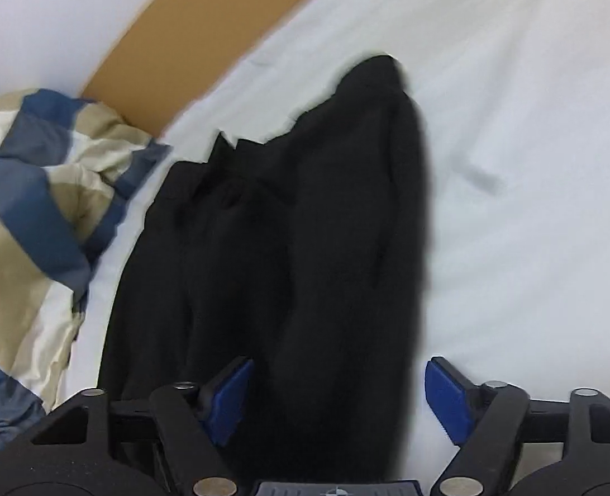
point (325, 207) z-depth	22.8 cm
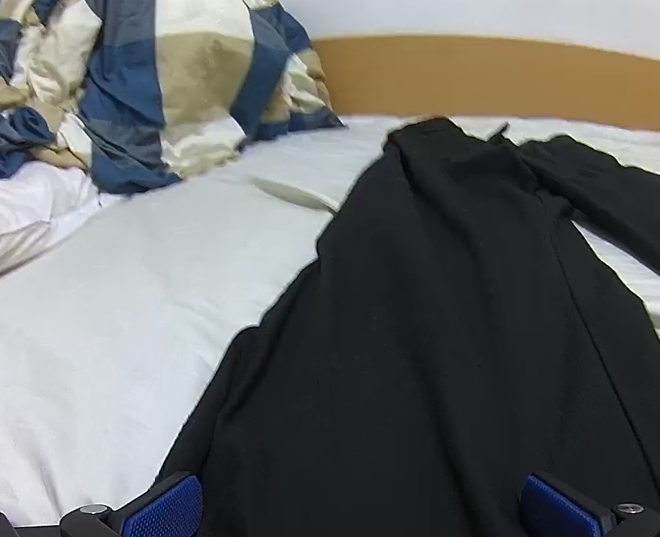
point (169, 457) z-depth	16.4 cm
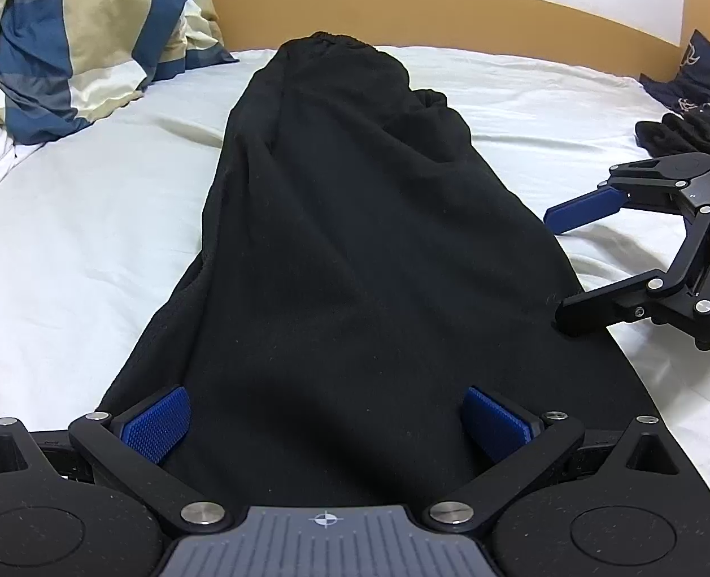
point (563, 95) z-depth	70.5 cm
